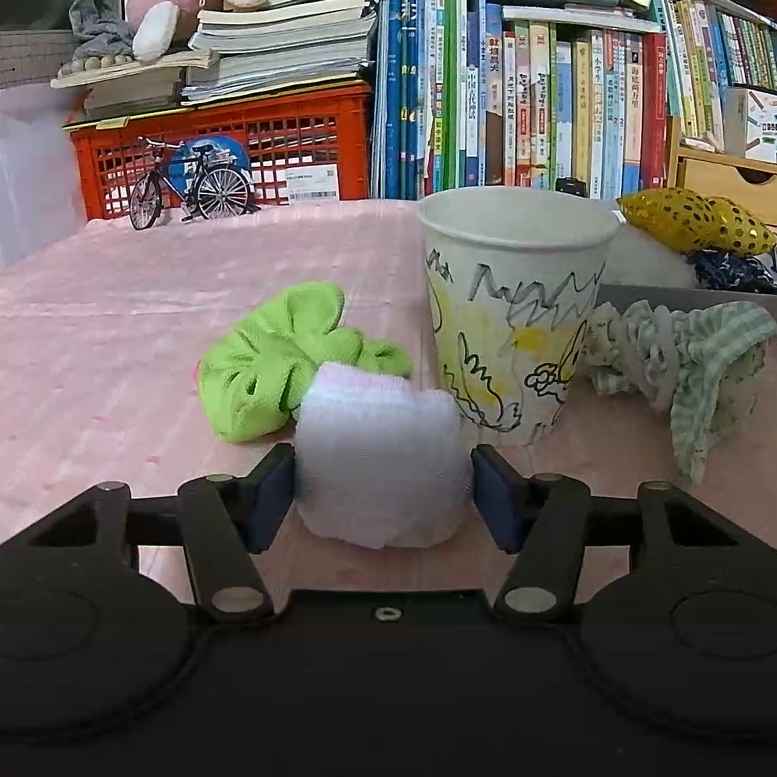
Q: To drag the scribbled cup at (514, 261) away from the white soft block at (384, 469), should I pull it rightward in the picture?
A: yes
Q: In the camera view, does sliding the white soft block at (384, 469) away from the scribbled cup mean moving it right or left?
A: left
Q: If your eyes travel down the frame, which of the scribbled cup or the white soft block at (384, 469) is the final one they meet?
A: the white soft block
